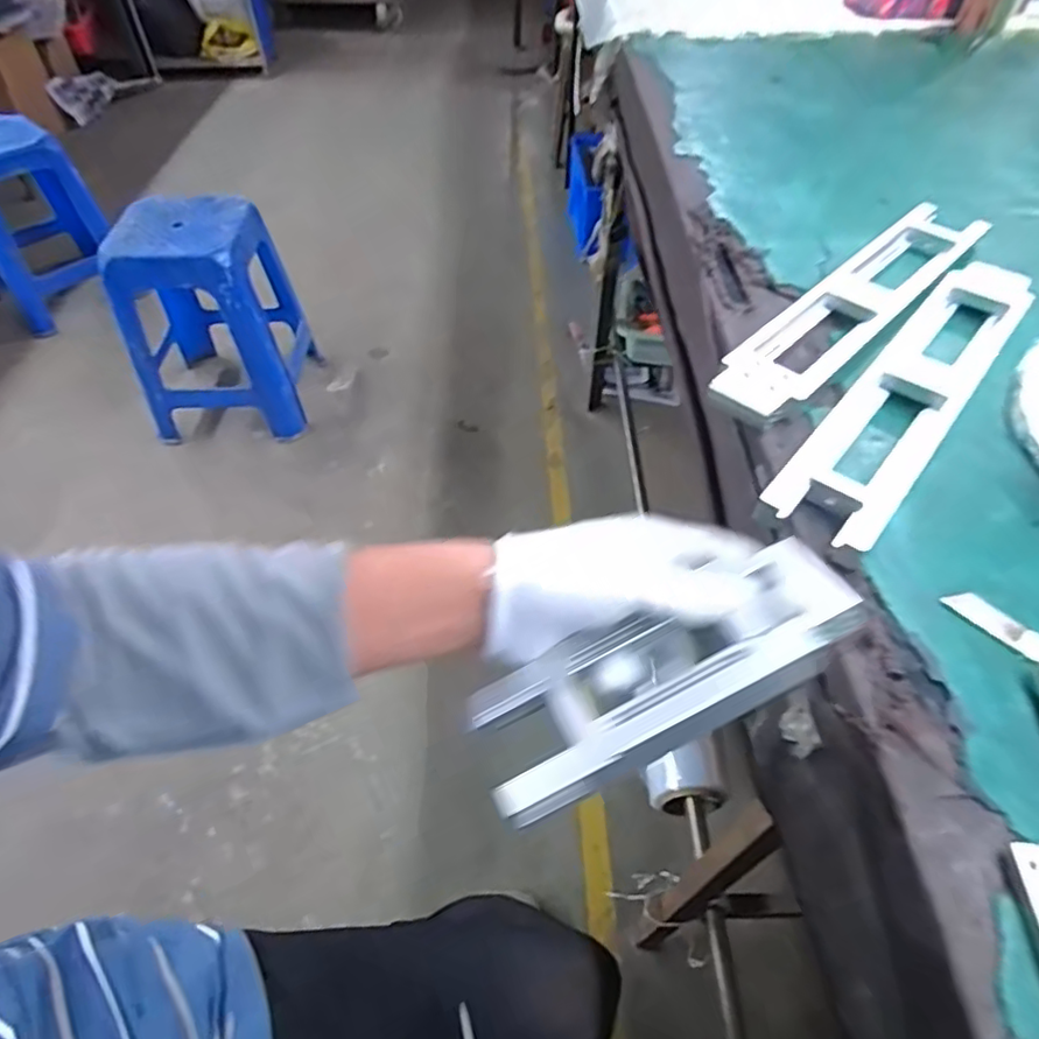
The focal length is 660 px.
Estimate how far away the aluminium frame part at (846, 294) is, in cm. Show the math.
Opposite edges: (732, 413), (976, 221)
Physical size: about 28.5 cm
Size in pixels = sqrt((976 - 732)^2 + (413 - 221)^2) = 310 px
Distance = focal length * physical size / size in pixels = 660 * 28.5 / 310 = 60.7 cm
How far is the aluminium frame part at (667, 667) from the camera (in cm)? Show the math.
Opposite edges: (493, 793), (861, 599)
Physical size: about 20.5 cm
Size in pixels = sqrt((861 - 493)^2 + (793 - 599)^2) = 416 px
Distance = focal length * physical size / size in pixels = 660 * 20.5 / 416 = 32.5 cm
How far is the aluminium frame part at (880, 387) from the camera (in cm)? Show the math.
Opposite edges: (993, 266), (785, 518)
Physical size: about 26.5 cm
Size in pixels = sqrt((993 - 785)^2 + (518 - 266)^2) = 327 px
Distance = focal length * physical size / size in pixels = 660 * 26.5 / 327 = 53.5 cm
